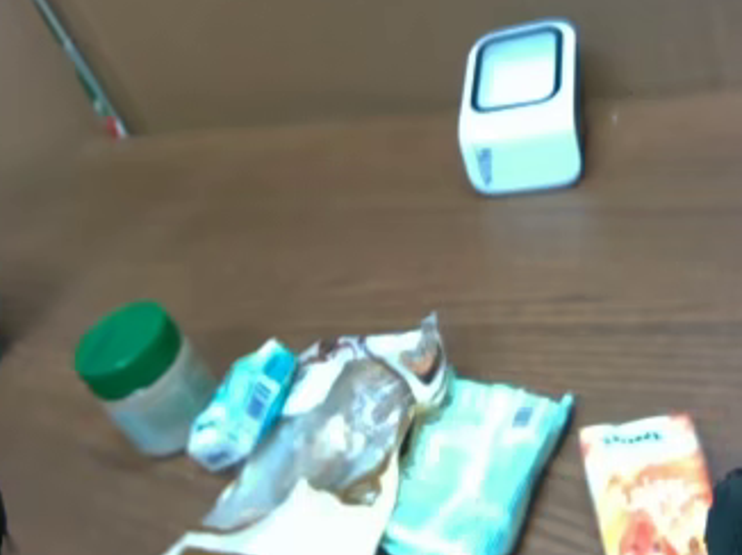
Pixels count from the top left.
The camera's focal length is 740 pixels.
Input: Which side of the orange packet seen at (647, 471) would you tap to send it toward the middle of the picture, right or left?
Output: right
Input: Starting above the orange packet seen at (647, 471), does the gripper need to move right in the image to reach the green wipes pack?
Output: no
